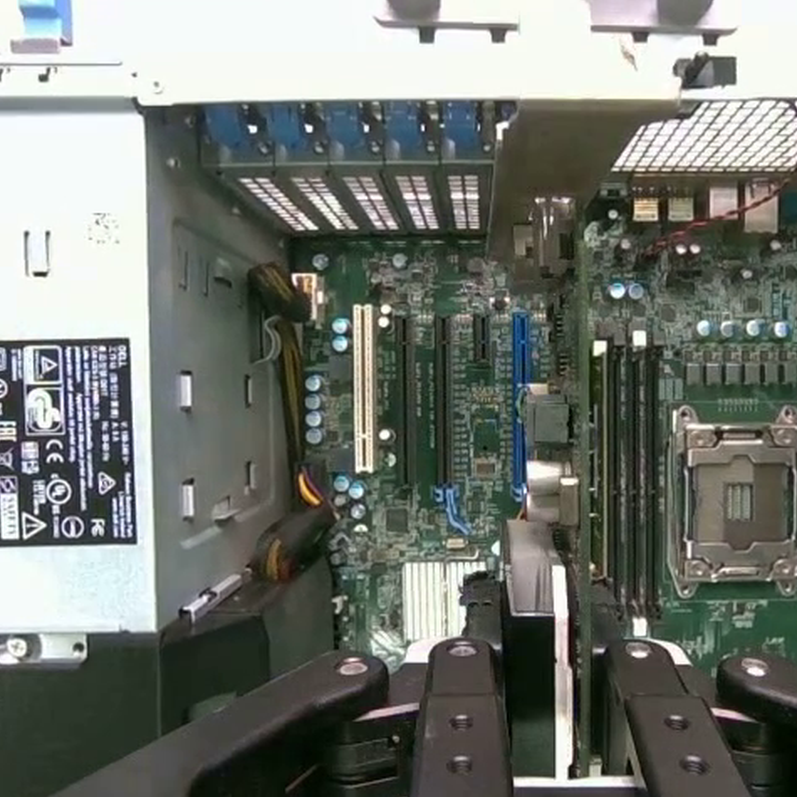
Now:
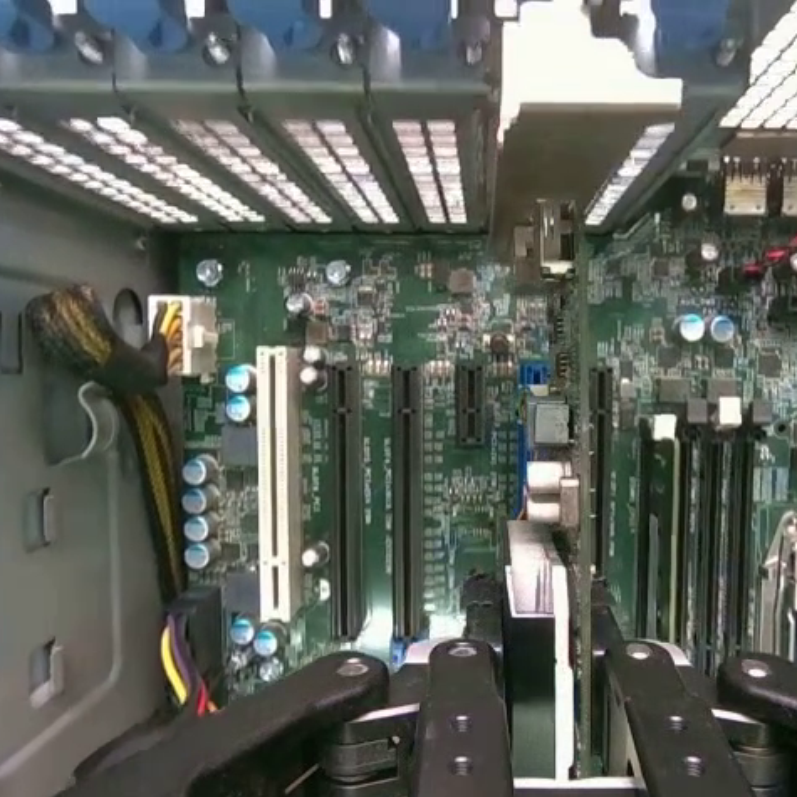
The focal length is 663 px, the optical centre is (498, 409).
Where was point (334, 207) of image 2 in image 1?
[402, 219]
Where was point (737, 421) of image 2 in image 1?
[644, 344]
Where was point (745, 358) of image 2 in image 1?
[653, 310]
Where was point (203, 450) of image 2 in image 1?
[315, 372]
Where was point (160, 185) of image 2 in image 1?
[312, 207]
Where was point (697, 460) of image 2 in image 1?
[624, 374]
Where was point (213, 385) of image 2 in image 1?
[323, 331]
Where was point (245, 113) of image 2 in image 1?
[381, 173]
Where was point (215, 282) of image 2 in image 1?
[324, 267]
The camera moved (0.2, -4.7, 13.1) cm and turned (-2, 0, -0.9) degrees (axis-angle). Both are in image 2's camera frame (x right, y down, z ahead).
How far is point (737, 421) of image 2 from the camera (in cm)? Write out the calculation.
In image 1: (644, 344)
Lens distortion: small
With the camera's turn undone = (644, 344) rotated by (2, 0, 0.9) degrees = (646, 323)
Parallax in y = 323 − 421 = -98 px
Pixels from centre = 323 − 409 = -86 px
Depth = (focal length × move down − pixels from centre × move ahead) ÷ parallax = (663 × (-4.7) − (-86) × 13.1) ÷ (-98) = (-3116.1 − (-1126.6)) ÷ (-98) = -1989.5 ÷ (-98) = 20.3 cm
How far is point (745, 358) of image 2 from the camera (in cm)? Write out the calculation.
In image 1: (653, 310)
Lens distortion: small
With the camera's turn undone = (653, 310) rotated by (2, 0, 0.9) degrees = (656, 289)
Parallax in x = 656 − 745 = -89 px
Pixels from centre = 656 − 498 = 158 px
Depth = (focal length × move right − pixels from centre × move ahead) ÷ parallax = (663 × 0.2 − 158 × 13.1) ÷ (-89) = (132.6 − 2069.8) ÷ (-89) = -1937.2 ÷ (-89) = 21.8 cm
